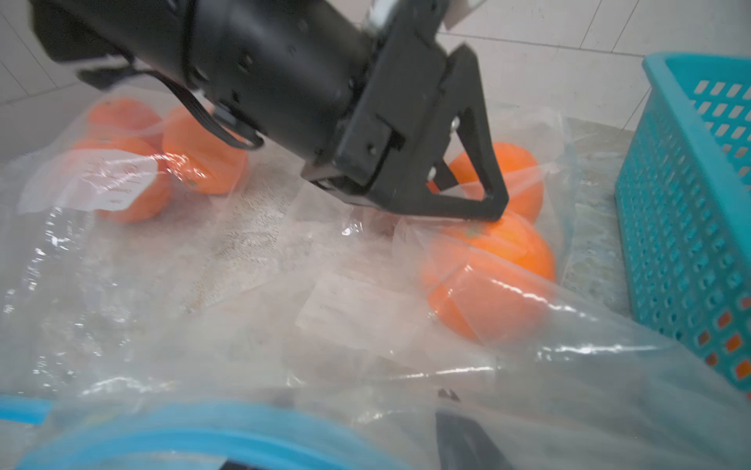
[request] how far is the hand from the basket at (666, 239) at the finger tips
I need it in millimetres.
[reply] around 211 mm
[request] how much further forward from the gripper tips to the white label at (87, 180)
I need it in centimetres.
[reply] around 15.2 cm
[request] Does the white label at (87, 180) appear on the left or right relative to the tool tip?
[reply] left
